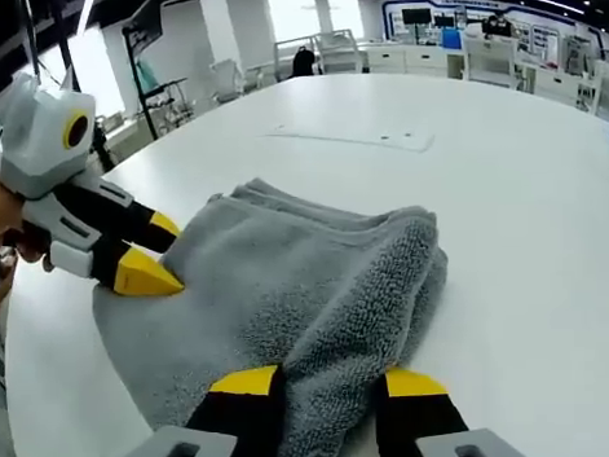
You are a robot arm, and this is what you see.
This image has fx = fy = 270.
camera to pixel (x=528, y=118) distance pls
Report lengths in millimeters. Somewhere near 371mm.
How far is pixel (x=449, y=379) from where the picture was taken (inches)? Somewhere near 4.3in.
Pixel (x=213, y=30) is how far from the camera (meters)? About 3.473m from the camera.
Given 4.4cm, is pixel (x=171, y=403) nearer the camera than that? No.
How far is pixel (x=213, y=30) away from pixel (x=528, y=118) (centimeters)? Estimated: 476.8cm.
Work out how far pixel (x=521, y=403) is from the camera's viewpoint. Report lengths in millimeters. Depth: 84mm.
